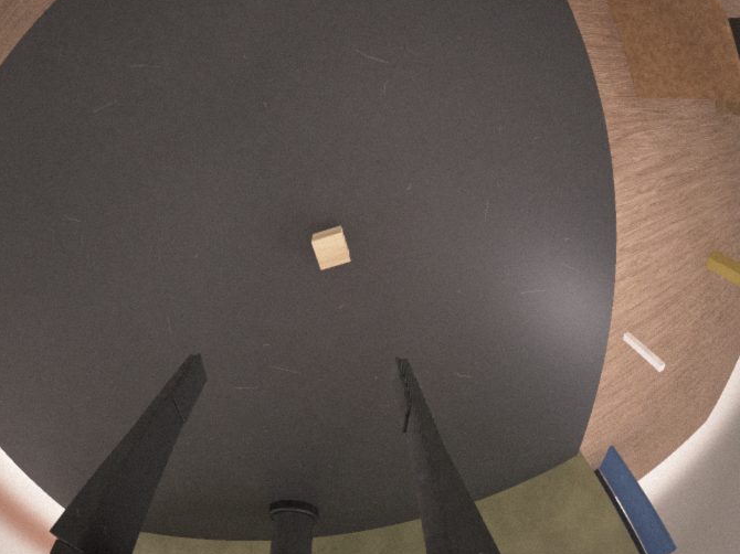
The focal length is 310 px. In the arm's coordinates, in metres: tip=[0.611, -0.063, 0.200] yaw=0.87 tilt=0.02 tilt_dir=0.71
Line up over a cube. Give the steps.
Cube: pixel (330, 247)
Going straight down, the gripper lands at: (314, 251)
Gap right in the picture ≈ 0.014 m
Gap up in the picture ≈ 0.011 m
Picture right, in the arm's axes = (cos(yaw), sin(yaw)) = (cos(0.87), sin(0.87)) = (0.645, 0.764)
Picture up, in the arm's axes = (-sin(yaw), cos(yaw)) = (-0.764, 0.645)
Move = gap right × picture right + gap up × picture up = 0.014 × (0.645, 0.764) + 0.011 × (-0.764, 0.645) = (0.001, 0.018) m
New position = tip + move = (0.611, -0.063) + (0.001, 0.018) = (0.612, -0.045) m
Length of the move = √(0.001² + 0.018²) = 0.018 m
Already lined up (within 0.02 m)? 0.018 < 0.02, so yes
